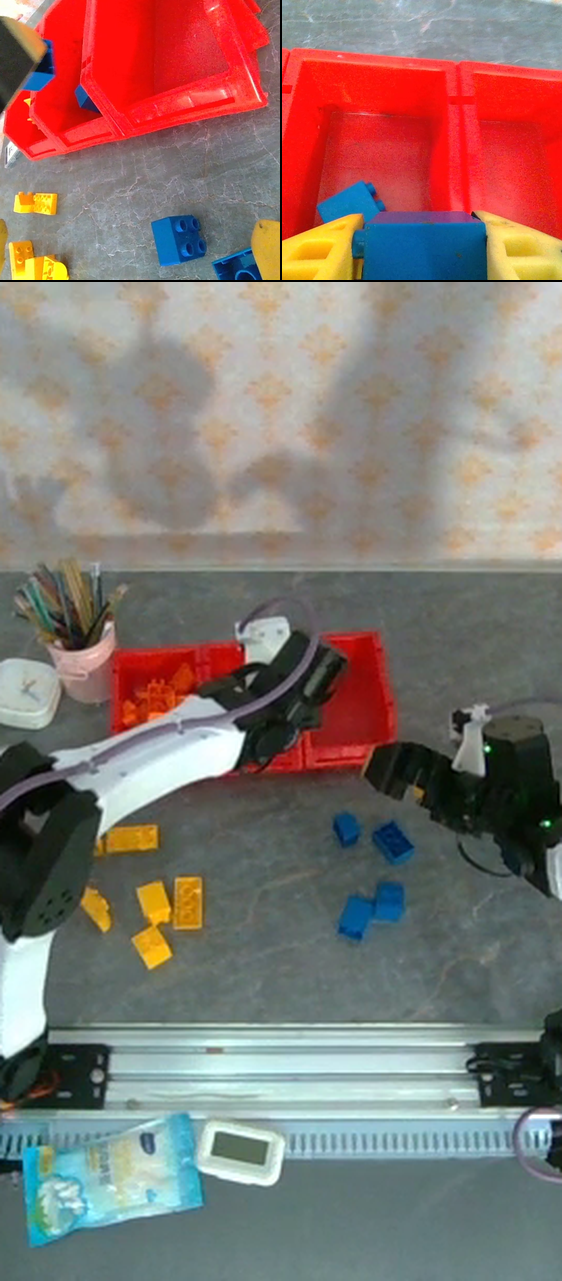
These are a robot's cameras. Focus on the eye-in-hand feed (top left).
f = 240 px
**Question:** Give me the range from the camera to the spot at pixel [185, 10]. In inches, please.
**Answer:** 9.4

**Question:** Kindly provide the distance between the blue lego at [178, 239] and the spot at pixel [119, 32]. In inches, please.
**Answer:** 7.3

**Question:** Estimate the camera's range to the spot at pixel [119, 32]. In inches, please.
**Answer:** 8.9

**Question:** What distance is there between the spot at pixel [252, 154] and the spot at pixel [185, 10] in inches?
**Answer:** 6.2

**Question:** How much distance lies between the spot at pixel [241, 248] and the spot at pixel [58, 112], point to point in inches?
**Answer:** 9.6

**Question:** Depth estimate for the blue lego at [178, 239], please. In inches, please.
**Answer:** 6.9

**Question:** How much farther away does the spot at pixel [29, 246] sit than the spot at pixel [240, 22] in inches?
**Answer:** 10.1

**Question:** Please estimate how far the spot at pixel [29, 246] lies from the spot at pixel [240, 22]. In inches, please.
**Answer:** 17.1

